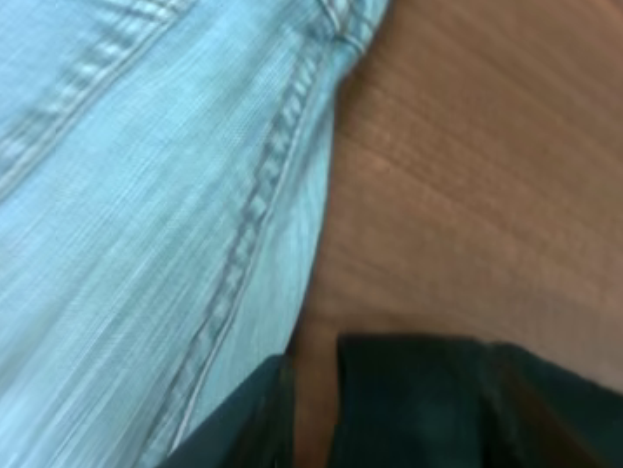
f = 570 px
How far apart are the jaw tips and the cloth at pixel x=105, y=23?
about 115 mm
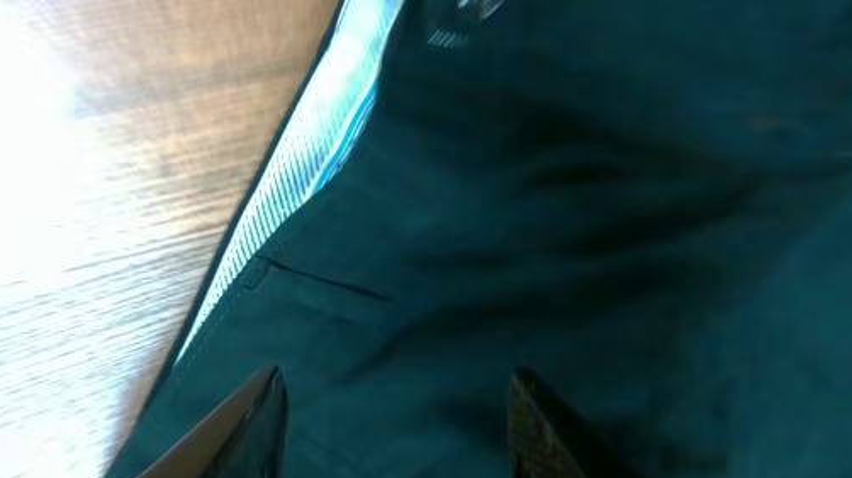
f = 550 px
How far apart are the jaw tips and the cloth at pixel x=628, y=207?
about 161 mm
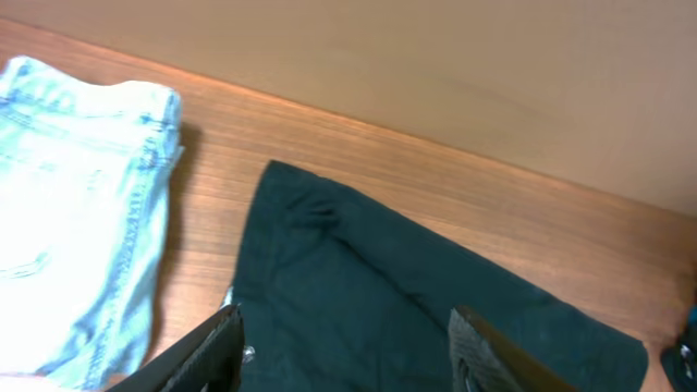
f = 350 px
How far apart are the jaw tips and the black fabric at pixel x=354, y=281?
about 325 mm
